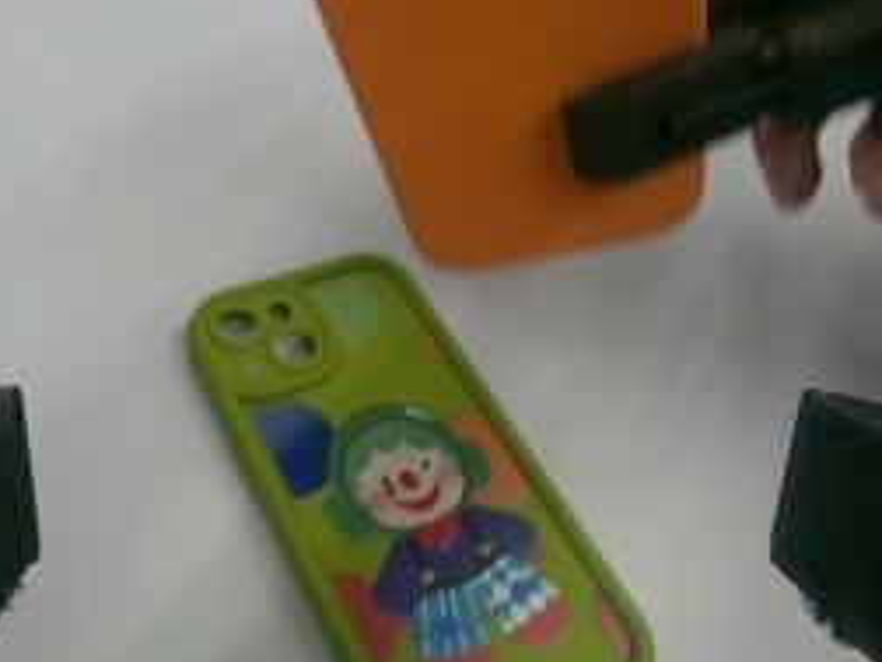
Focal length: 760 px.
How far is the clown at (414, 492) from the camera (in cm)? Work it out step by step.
Actual size ≈ 6.7 cm
Edges: (371, 409), (488, 633)
Size in the image = √((488 - 371)² + (633 - 409)²) = 253 px
Depth = focal length × actual size / size in the image = 760 × 6.7 / 253 = 20.1 cm
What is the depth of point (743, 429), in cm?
24.8
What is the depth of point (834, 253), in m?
0.303
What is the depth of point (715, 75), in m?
0.152
